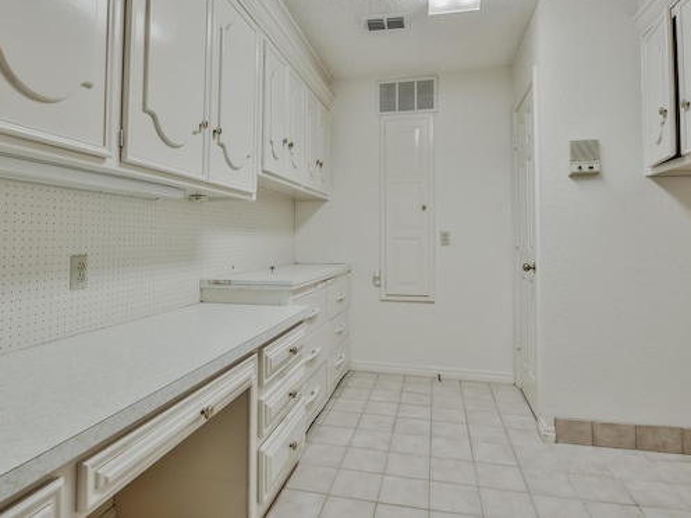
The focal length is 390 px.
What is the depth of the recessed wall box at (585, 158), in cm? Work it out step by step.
Endpoints: (584, 139), (584, 176)
True size: about 20.5 cm
Size in the image = 176 - 139 = 37 px
Depth = focal length * true size / size in the image = 390 * 20.5 / 37 = 216.1 cm
